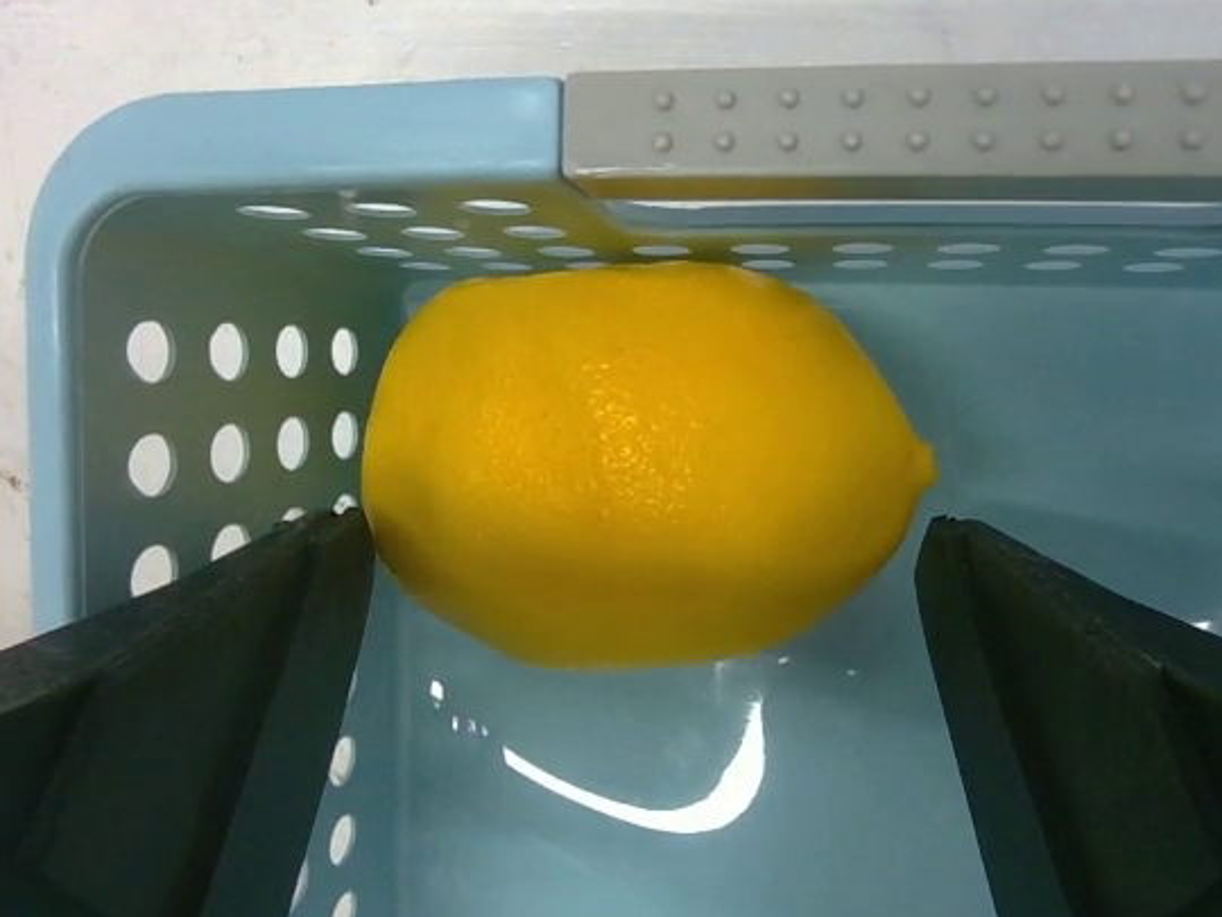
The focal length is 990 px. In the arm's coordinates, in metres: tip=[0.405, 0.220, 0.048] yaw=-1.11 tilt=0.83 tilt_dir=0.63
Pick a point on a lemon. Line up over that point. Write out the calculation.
Lemon: at (652, 465)
Going straight down, the gripper lands at: (642, 533)
Gap right in the picture ~ 0.005 m
Gap up in the picture ~ 0.013 m
Picture right, in the arm's axes = (cos(yaw), sin(yaw)) = (cos(-1.11), sin(-1.11)) = (0.445, -0.896)
Picture up, in the arm's axes = (-sin(yaw), cos(yaw)) = (0.896, 0.445)
Move = gap right * picture right + gap up * picture up = 0.005 * (0.445, -0.896) + 0.013 * (0.896, 0.445) = (0.014, 0.001) m
Goal = tip + move = (0.405, 0.220) + (0.014, 0.001) = (0.419, 0.221) m
Length of the move = sqrt(0.014**2 + 0.001**2) = 0.014 m
Lined up to begin with (within 0.02 m)? 0.014 < 0.02, so yes
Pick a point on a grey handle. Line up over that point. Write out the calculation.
Grey handle: at (1159, 130)
Going straight down, the gripper lands at: (642, 533)
Gap right in the picture ~ 0.058 m
Gap up in the picture ~ 0.048 m
Picture right, in the arm's axes = (cos(yaw), sin(yaw)) = (cos(-1.11), sin(-1.11)) = (0.445, -0.896)
Picture up, in the arm's axes = (-sin(yaw), cos(yaw)) = (0.896, 0.445)
Move = gap right * picture right + gap up * picture up = 0.058 * (0.445, -0.896) + 0.048 * (0.896, 0.445) = (0.069, -0.031) m
Goal = tip + move = (0.405, 0.220) + (0.069, -0.031) = (0.474, 0.189) m
Length of the move = sqrt(0.069**2 + (-0.031)**2) = 0.076 m
Lined up to begin with (within 0.02 m)? 0.076 >= 0.02, so no
